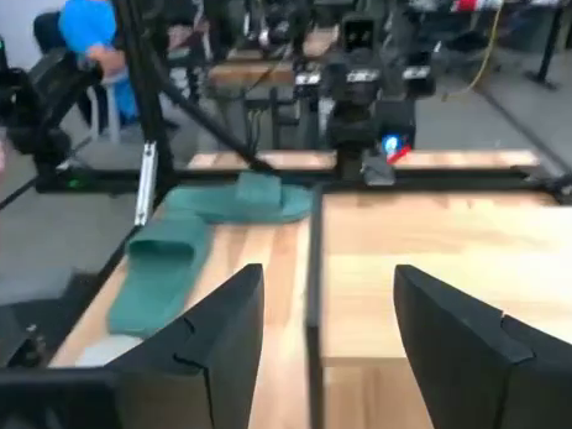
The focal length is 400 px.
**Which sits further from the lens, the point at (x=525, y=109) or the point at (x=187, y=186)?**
The point at (x=525, y=109) is deeper.

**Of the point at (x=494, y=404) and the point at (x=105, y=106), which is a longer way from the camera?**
The point at (x=105, y=106) is the farther one.

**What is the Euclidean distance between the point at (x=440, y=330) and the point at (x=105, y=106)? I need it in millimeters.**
The distance is about 2394 millimeters.

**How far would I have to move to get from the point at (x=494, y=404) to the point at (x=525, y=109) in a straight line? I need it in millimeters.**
Around 4240 millimeters.

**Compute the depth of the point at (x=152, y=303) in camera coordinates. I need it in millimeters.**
Roughly 515 millimeters.

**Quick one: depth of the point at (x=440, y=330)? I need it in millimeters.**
Around 79 millimeters.

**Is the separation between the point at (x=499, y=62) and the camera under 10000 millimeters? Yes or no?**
yes

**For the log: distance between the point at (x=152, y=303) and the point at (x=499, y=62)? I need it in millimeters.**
Somewhere around 5043 millimeters.

